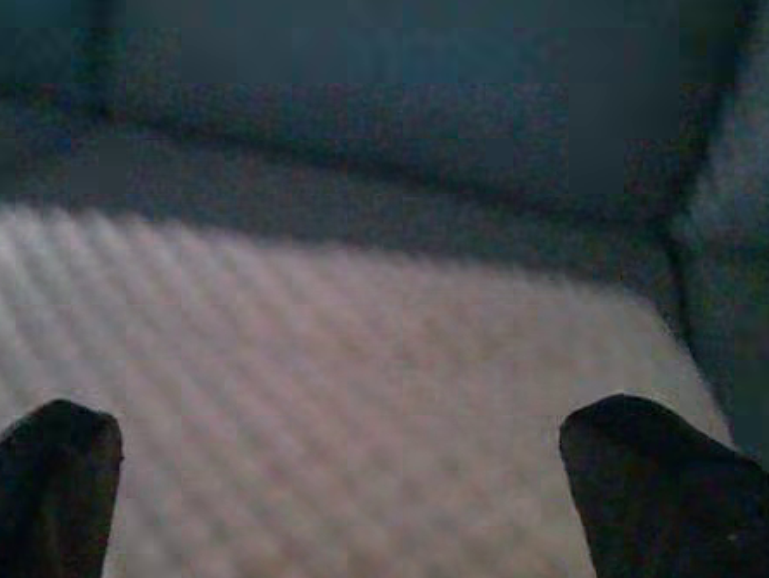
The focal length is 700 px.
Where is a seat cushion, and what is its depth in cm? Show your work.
Pixel: (559, 92)
Endpoints: (109, 96), (716, 96)
Span in the image = 716 - 109 = 607 px
Physical span: about 48.8 cm
Distance from the camera = focal length * physical span / span in the image = 700 * 48.8 / 607 = 56.3 cm
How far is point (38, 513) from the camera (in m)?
0.069
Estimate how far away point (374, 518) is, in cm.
30.8
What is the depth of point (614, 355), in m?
0.394
